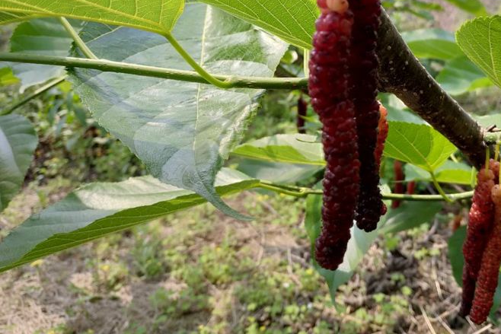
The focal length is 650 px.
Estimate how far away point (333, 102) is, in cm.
17.5
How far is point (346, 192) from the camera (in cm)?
18.0
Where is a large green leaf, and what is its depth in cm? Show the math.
Position in the image: (180, 107)
Opposite edges: (99, 122), (285, 49)
Apparent span = sqrt((285 - 99)**2 + (122 - 49)**2) = 200 px
Actual span ~ 7.8 cm
Distance = focal length * actual span / apparent span = 650 * 7.8 / 200 = 25.4 cm
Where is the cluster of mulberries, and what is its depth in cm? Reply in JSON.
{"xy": [348, 103], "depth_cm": 17.7}
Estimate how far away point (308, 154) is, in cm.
36.4
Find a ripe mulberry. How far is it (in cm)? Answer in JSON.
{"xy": [365, 75], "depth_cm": 18.5}
